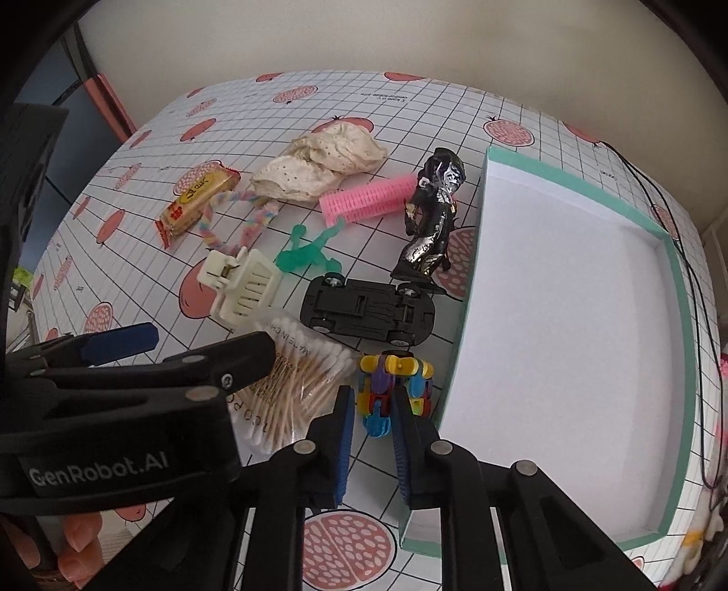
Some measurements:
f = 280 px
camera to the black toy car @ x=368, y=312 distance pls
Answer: Around 156 mm.
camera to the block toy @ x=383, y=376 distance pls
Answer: Around 129 mm.
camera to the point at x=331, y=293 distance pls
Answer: Around 159 mm.
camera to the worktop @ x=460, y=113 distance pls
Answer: Around 269 mm.
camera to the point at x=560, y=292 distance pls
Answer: Around 173 mm.
